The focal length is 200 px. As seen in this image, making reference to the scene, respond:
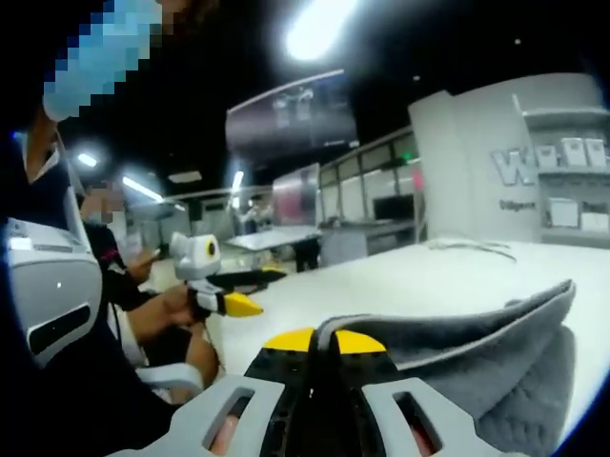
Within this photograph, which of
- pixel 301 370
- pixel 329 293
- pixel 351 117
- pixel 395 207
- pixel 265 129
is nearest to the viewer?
pixel 301 370

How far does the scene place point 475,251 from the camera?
0.641 meters

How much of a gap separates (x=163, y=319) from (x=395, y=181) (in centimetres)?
410.5

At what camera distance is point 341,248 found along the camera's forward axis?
8.192 ft

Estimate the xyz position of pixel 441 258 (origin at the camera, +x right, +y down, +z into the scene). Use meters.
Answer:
(0.467, 0.079, 0.648)

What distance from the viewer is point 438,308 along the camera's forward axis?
0.317m

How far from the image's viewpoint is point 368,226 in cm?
258.4

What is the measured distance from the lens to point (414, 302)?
1.216ft

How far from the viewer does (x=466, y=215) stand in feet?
6.669

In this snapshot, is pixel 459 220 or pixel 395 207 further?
pixel 395 207

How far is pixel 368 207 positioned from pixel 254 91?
3361 mm

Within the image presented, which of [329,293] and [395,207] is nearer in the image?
[329,293]

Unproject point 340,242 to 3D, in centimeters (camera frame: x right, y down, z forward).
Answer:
(30.0, 6.3, 248.4)

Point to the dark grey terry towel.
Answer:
(477,352)

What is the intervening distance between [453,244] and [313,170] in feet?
2.546

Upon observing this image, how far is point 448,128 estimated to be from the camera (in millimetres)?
1977

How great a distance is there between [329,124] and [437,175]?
233.3cm

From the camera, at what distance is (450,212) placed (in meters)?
2.226
